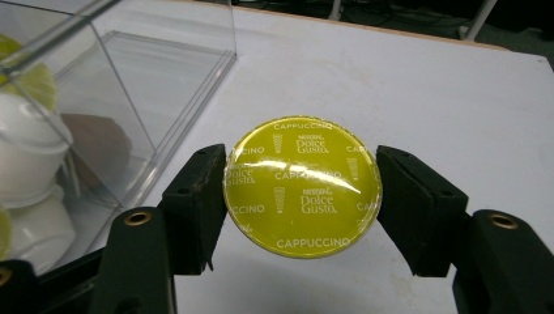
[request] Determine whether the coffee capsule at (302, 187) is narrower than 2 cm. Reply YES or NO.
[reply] NO.
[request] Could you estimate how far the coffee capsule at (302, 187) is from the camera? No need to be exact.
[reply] Approximately 0.08 m.
